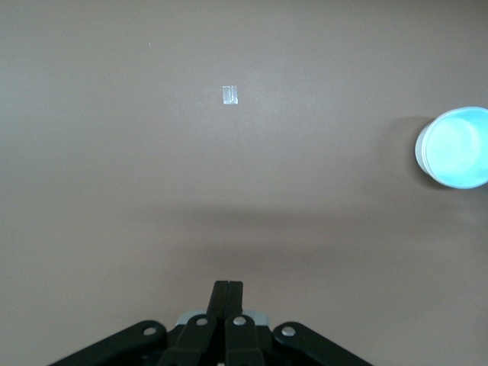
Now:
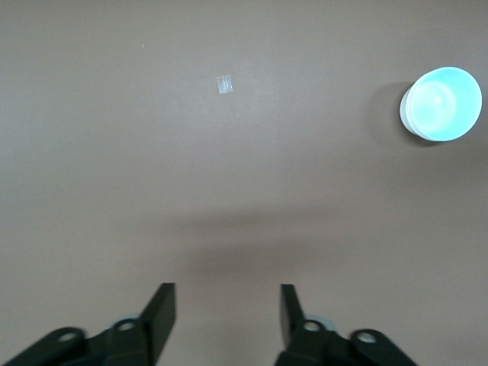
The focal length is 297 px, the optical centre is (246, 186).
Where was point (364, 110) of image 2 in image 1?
[376, 142]
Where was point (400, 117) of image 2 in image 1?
[415, 154]
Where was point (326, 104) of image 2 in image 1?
[336, 129]
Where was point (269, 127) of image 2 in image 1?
[271, 146]
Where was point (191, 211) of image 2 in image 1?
[177, 222]
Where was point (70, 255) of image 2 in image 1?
[49, 249]
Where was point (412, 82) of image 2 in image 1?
[432, 118]
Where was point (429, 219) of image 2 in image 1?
[432, 267]
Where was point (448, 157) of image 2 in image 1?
[462, 204]
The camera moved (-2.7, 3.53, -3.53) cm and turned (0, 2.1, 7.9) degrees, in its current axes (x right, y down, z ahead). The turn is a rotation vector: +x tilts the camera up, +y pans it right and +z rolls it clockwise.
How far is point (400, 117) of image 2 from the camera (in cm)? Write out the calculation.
Same point in image 1: (415, 154)
Lens distortion: small
With the camera's turn undone = (415, 154) rotated by (0, -2.1, -7.9) degrees = (395, 133)
Shift in y = 133 − 117 = 16 px
Pixels from centre = 133 − 186 = -53 px
Depth = (focal length × move down − pixels from centre × move ahead) / shift = (297 × 3.53 − (-53) × (-3.53)) / 16 = (1048.41 − 187.09) / 16 = 861.32 / 16 = 53.8 cm
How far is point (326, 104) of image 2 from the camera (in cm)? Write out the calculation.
Same point in image 1: (336, 129)
Lens distortion: small
With the camera's turn undone = (336, 129) rotated by (0, -2.1, -7.9) degrees = (316, 119)
Shift in y = 119 − 104 = 15 px
Pixels from centre = 119 − 186 = -67 px
Depth = (focal length × move down − pixels from centre × move ahead) / shift = (297 × 3.53 − (-67) × (-3.53)) / 15 = (1048.41 − 236.51) / 15 = 811.9 / 15 = 54.1 cm
